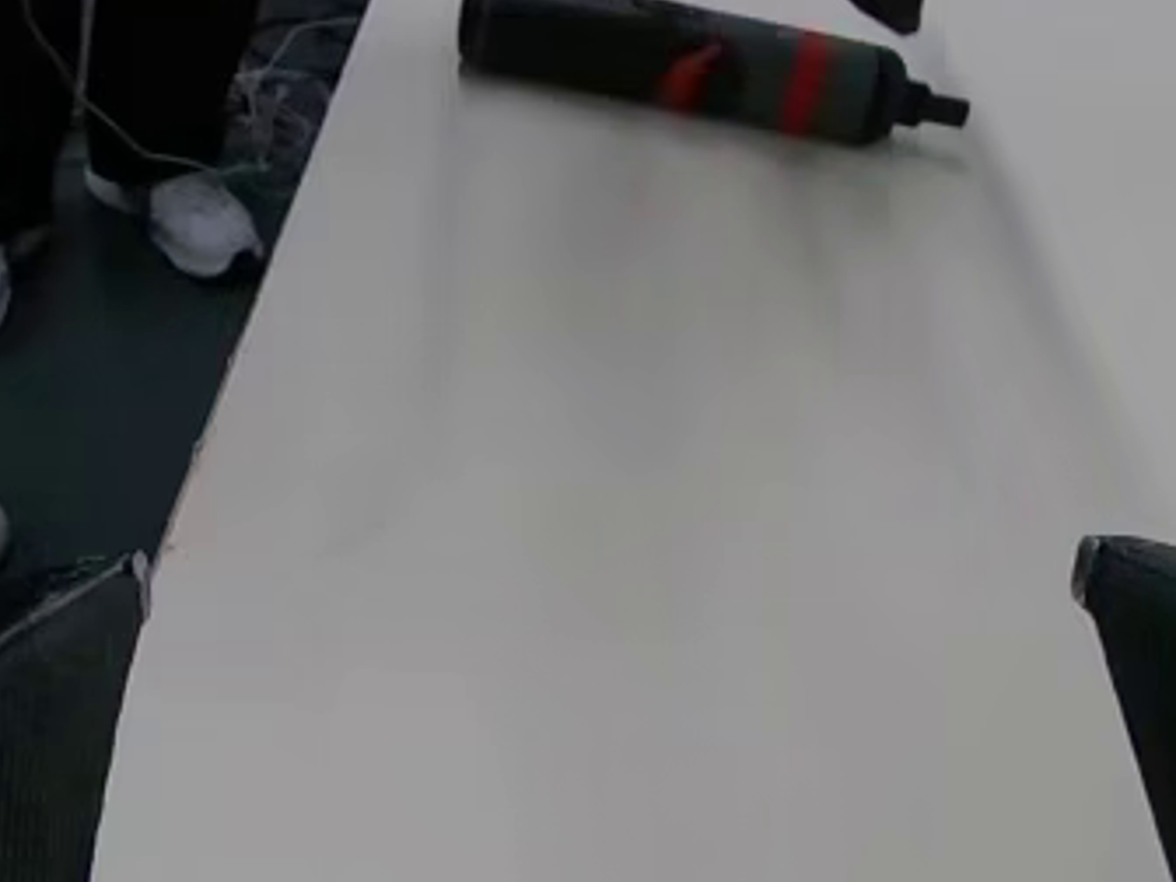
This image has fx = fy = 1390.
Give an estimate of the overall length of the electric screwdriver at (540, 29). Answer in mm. It comes to about 168 millimetres.
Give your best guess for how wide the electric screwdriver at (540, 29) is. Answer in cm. About 3.2 centimetres, judging by the image.
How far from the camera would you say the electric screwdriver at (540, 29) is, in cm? Depth: 44.7 centimetres.
